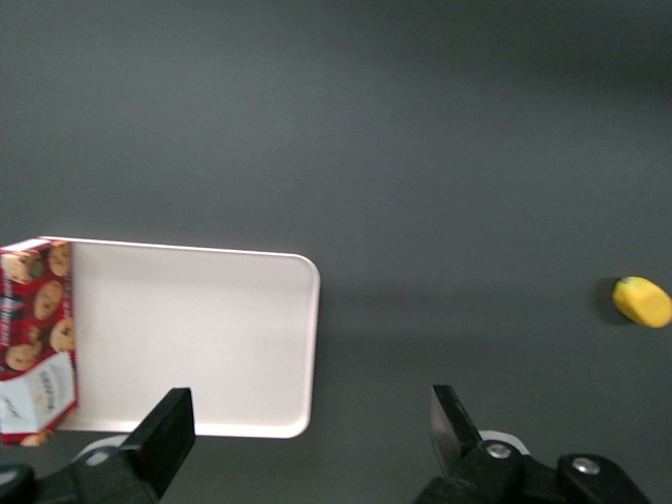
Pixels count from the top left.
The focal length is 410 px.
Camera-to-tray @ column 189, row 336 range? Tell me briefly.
0.537 m from the camera.

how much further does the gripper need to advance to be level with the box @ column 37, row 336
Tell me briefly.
I'd say 0.288 m.

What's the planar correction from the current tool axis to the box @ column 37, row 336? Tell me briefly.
It's 0.329 m left and 0.086 m down.

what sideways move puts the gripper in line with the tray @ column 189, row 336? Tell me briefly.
0.183 m left, more or less.

